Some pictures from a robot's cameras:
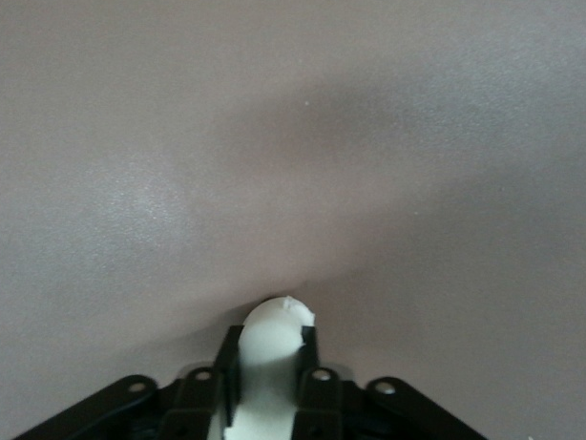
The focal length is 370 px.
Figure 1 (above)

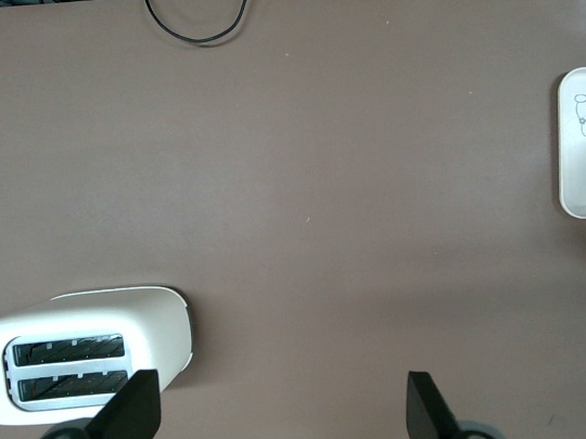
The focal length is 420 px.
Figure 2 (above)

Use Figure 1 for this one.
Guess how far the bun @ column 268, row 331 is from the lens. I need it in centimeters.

13.9

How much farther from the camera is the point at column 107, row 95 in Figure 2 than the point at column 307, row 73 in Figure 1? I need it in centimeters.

49.2

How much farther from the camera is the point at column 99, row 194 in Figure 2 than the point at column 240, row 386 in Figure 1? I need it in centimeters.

50.3

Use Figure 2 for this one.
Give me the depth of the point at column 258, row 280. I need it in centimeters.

62.9

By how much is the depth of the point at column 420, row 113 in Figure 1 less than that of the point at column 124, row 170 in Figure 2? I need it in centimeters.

48.8

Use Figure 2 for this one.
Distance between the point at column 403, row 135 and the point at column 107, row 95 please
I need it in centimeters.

44.3

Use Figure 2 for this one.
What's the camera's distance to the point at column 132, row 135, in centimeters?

63.8

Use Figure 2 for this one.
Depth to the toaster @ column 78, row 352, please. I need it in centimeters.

51.8

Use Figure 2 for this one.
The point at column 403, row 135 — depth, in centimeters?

62.1

